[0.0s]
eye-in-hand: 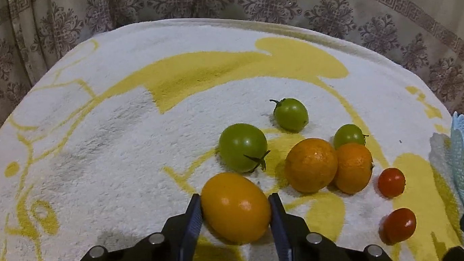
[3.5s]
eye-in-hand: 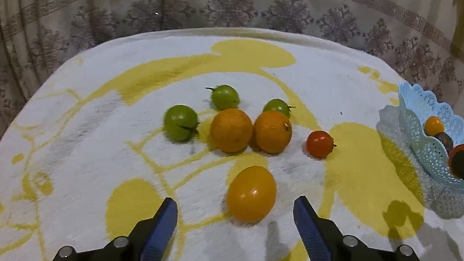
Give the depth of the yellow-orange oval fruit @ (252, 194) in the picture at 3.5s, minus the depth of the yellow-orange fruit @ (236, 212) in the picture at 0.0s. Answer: 3.1 centimeters
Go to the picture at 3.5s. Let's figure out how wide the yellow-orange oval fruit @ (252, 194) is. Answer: 3.4 centimeters
